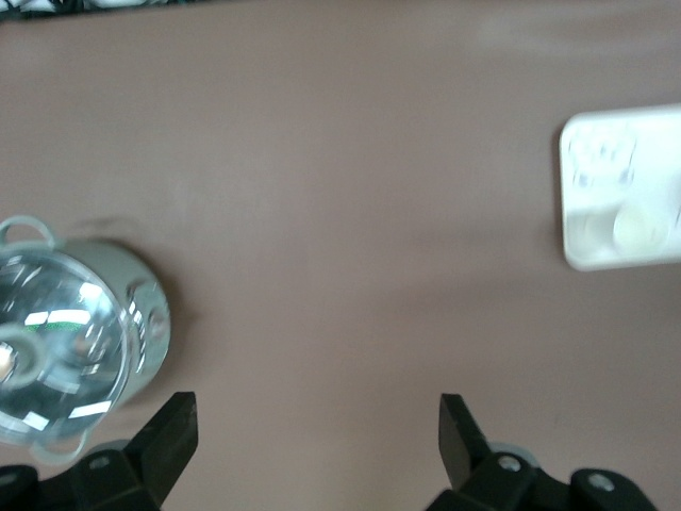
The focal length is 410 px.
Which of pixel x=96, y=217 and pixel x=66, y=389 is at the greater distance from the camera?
Pixel x=96, y=217
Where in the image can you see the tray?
x=596, y=250
